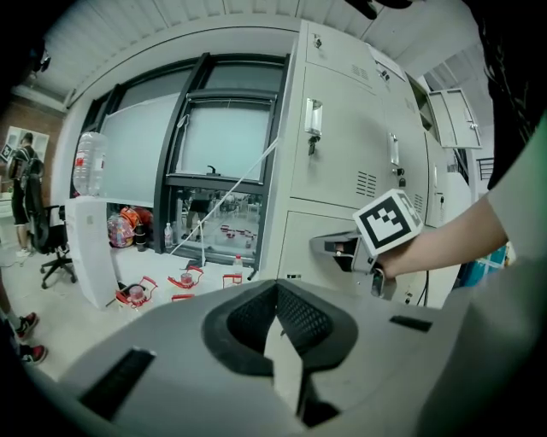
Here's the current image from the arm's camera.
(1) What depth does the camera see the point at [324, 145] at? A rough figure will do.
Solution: 11 in
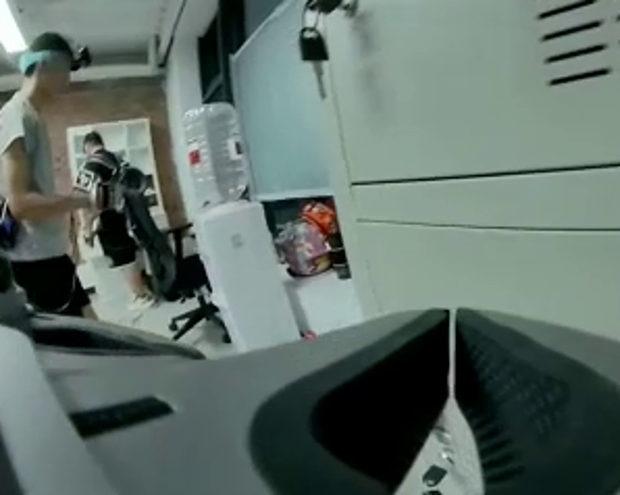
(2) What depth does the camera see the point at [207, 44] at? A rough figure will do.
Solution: 129 in
